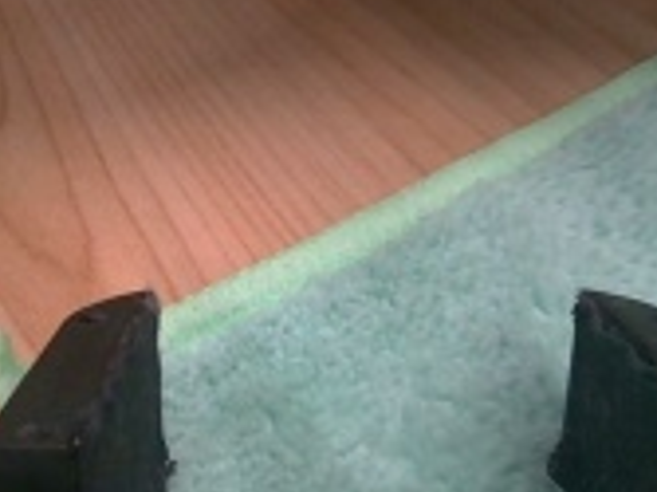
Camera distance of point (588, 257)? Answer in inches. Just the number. 5.1
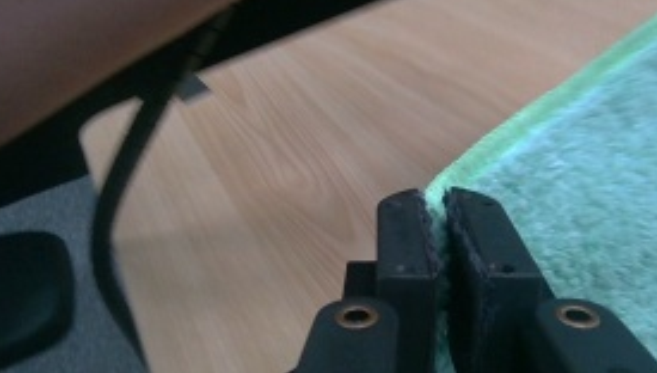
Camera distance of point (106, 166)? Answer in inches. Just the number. 13.3
